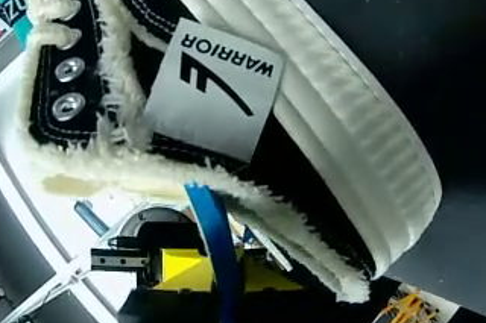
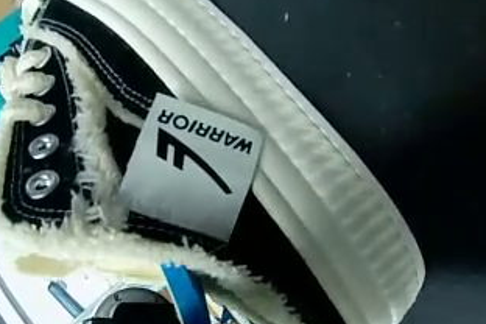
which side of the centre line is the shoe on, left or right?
Right

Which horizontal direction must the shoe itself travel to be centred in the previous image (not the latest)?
Left

